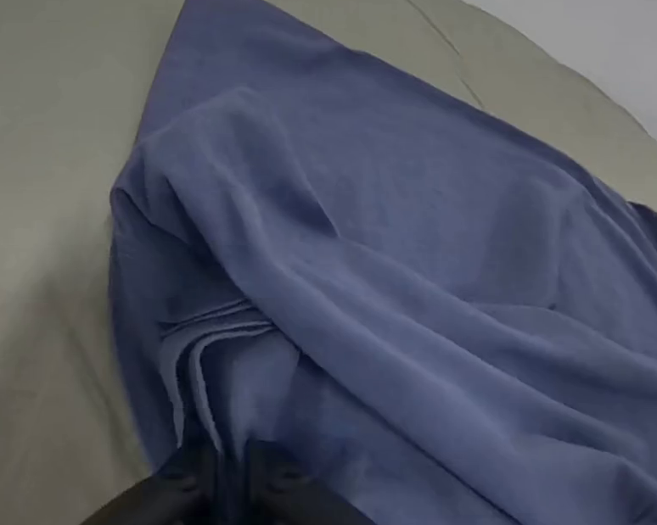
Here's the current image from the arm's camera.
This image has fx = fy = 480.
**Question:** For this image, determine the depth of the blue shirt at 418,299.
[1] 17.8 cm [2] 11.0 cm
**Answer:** [1] 17.8 cm

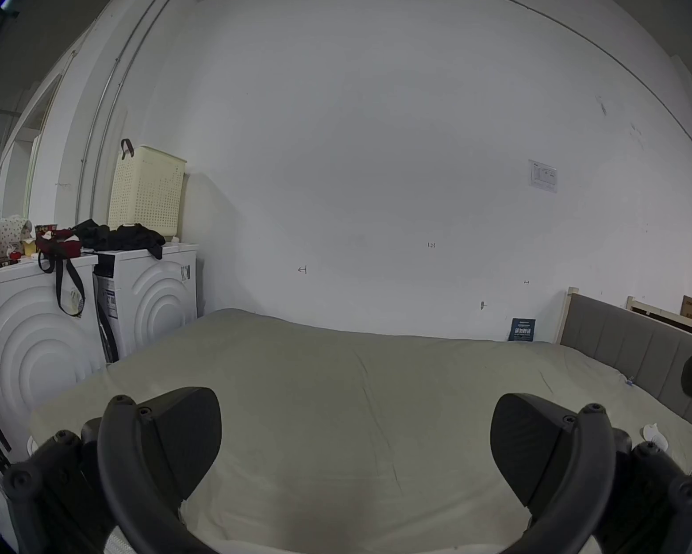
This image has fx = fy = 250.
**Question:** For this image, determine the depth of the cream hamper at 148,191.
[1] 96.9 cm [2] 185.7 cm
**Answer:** [1] 96.9 cm

